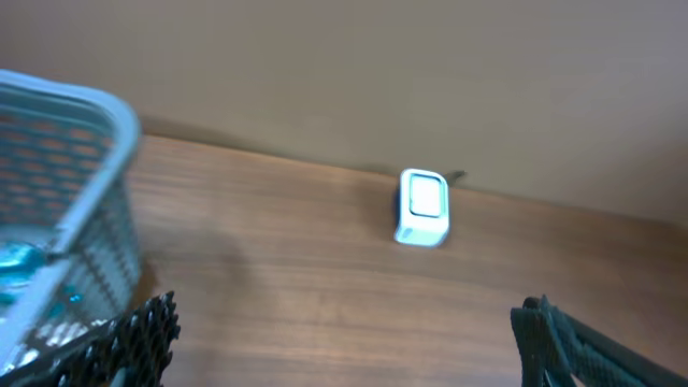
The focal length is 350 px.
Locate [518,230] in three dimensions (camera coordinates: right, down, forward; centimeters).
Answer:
(37.5, 7.8, 74.7)

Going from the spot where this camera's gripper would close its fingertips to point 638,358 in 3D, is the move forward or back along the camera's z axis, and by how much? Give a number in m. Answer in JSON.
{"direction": "back", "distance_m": 0.033}

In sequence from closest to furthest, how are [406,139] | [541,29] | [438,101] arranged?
1. [541,29]
2. [438,101]
3. [406,139]

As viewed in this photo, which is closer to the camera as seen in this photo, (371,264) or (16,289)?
(16,289)

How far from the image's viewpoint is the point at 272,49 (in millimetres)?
542

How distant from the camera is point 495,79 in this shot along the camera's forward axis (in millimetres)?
574

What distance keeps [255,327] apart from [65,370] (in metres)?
0.48

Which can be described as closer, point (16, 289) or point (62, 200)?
point (16, 289)

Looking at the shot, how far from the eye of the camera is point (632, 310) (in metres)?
0.69

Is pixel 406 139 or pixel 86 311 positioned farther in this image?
pixel 406 139

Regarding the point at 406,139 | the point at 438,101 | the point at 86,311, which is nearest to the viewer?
the point at 86,311

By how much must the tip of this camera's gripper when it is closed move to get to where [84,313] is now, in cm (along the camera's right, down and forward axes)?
(-25.7, 8.4, 24.6)

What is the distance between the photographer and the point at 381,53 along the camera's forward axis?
1.782ft

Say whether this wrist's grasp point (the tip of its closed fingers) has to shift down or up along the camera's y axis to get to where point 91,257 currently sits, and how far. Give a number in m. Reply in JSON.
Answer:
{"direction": "down", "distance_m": 0.024}

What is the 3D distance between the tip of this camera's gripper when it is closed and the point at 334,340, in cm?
46.6

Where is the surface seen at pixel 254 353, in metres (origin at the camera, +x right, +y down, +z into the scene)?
(-0.126, 0.222, 0.486)

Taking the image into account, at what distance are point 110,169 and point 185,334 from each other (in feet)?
0.95

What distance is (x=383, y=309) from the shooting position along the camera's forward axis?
1.870 ft

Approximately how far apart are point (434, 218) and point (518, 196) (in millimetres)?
311

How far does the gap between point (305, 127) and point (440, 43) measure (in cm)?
27.8

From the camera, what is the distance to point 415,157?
724 millimetres

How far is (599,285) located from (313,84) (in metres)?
0.70

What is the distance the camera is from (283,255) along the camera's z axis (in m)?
0.59

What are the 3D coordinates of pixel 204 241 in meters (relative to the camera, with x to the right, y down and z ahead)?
(-0.229, 0.077, 0.570)

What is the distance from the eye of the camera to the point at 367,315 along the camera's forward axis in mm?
557

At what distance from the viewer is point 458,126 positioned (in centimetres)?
65.6

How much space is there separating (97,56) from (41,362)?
0.65 meters
